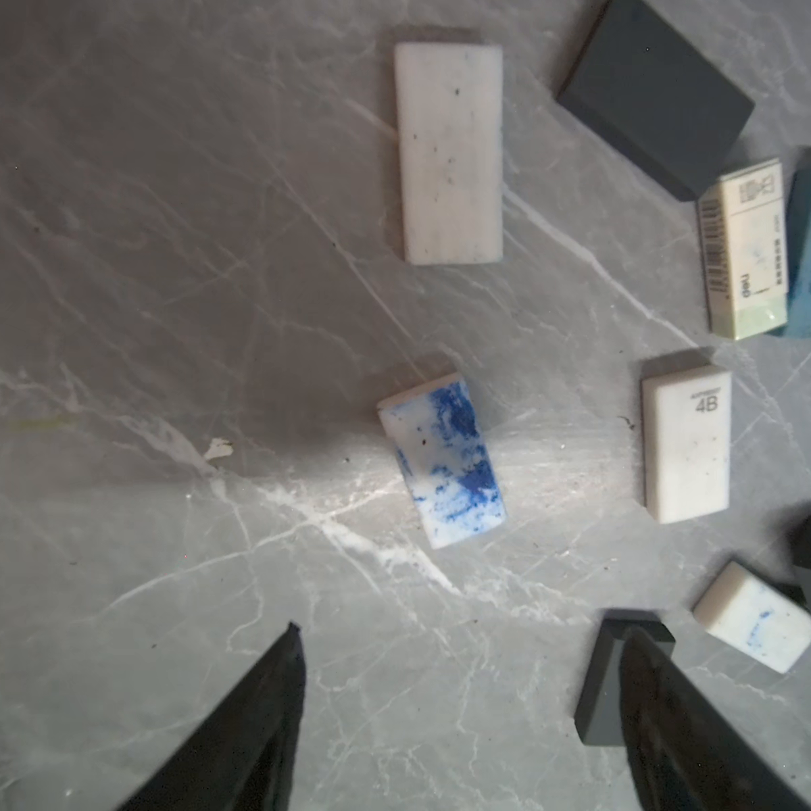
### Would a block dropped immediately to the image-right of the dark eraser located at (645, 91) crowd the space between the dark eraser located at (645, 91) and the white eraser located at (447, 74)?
no

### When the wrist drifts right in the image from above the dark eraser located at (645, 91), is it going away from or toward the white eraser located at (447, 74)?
away from

